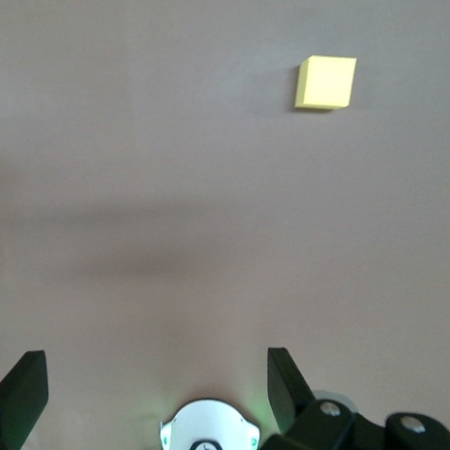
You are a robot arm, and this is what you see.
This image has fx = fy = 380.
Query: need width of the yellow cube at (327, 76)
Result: ~70 millimeters
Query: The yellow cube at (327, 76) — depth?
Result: ~507 millimeters
